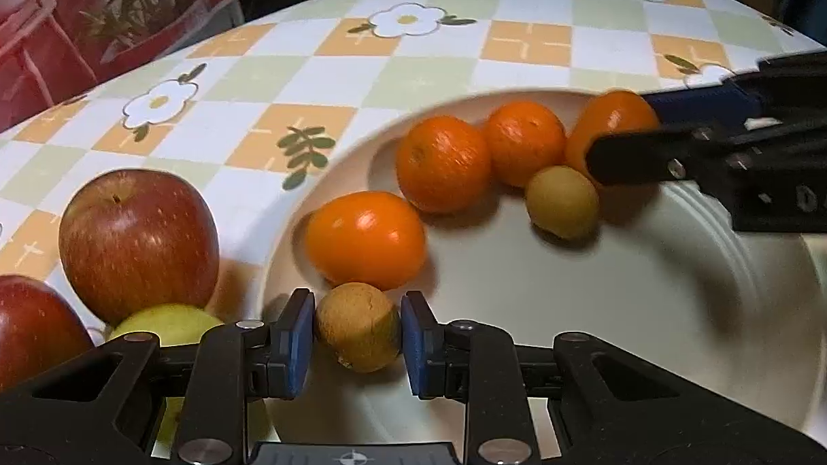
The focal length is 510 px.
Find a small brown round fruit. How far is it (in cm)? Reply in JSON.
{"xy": [358, 328], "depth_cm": 14.4}
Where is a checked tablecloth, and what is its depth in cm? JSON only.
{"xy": [433, 49], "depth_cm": 31.3}
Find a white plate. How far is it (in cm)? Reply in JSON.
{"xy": [671, 321], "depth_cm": 15.1}
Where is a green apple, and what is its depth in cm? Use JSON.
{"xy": [171, 325], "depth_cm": 14.3}
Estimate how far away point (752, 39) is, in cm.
27.3
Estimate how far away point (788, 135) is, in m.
0.101
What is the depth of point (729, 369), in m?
0.131
